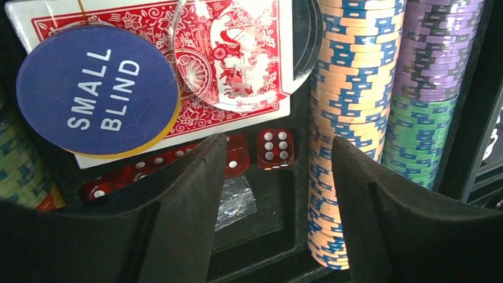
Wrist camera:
I'm about to grab the red die @ x=275, y=140. How wide is it? -> Around 2 centimetres across.
Please estimate how far the round blue plastic disc @ x=99, y=95 lies from the red die @ x=275, y=140. -> About 8 centimetres.
The round blue plastic disc @ x=99, y=95 is how far from the camera? -> Roughly 11 centimetres.
What's the range from the camera to the red die @ x=275, y=140? -> That's 16 centimetres.
